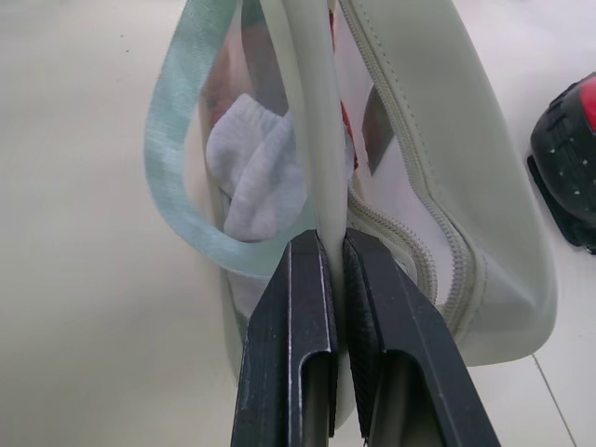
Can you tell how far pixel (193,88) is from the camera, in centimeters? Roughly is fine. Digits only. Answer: 17
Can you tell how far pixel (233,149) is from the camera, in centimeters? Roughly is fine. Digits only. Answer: 20
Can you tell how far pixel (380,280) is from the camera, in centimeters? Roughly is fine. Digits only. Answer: 7
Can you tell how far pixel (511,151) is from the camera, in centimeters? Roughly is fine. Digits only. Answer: 11
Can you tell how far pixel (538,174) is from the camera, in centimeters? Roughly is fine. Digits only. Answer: 32
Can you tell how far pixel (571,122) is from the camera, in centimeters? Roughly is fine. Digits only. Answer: 29
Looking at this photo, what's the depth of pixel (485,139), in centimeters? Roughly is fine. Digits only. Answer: 11
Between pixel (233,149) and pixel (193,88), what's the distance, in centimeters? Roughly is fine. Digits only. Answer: 4
